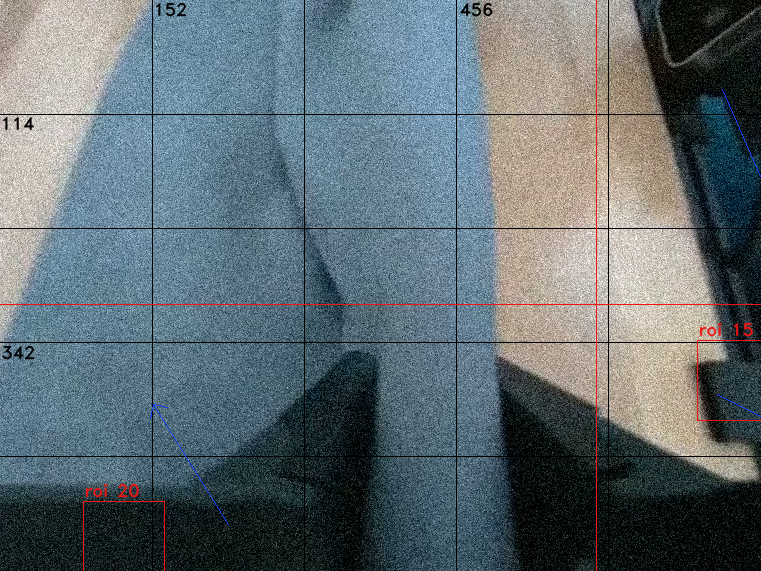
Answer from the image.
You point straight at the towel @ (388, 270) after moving six millimetres left and twenty-three millimetres up.
